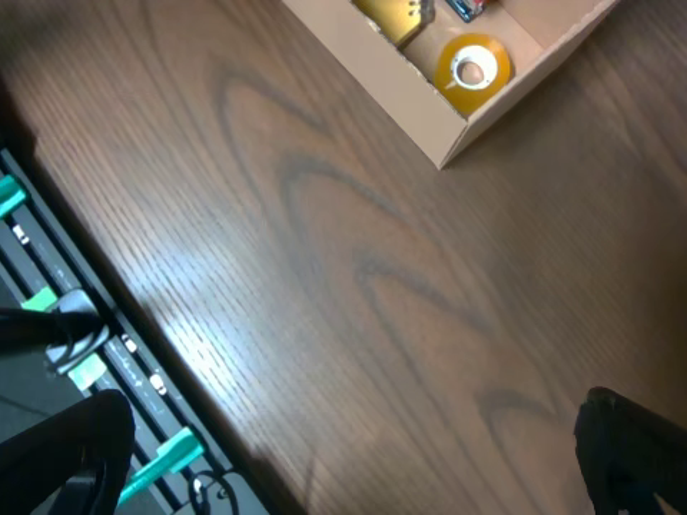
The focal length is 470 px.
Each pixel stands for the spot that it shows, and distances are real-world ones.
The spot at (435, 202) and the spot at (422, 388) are 14 cm apart.
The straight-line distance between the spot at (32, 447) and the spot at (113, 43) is 40 cm.
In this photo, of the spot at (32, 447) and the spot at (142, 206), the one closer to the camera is the spot at (32, 447).
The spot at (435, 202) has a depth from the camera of 36 cm.
